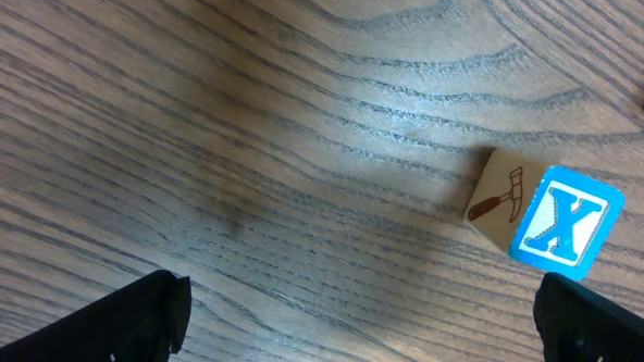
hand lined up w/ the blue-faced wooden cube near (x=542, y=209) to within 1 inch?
no

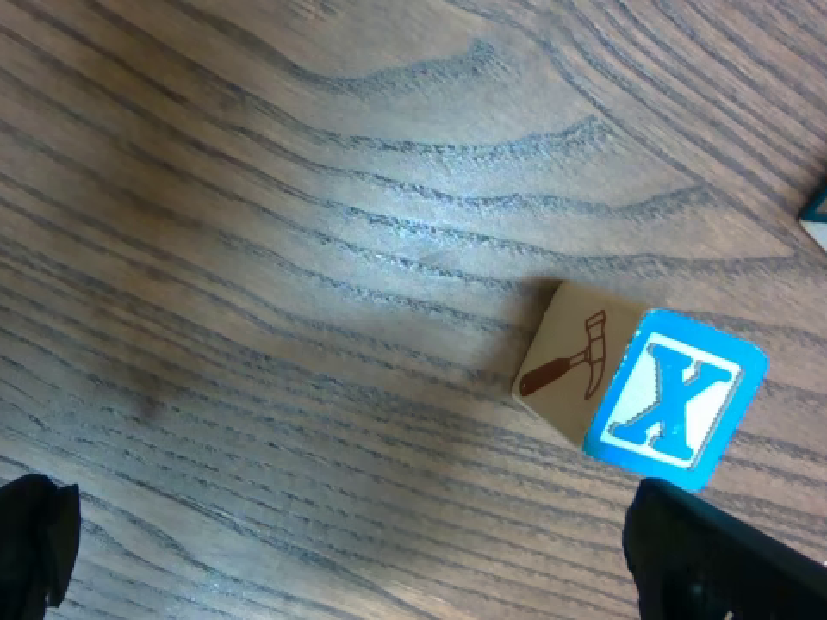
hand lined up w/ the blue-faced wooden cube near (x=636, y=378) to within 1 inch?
no

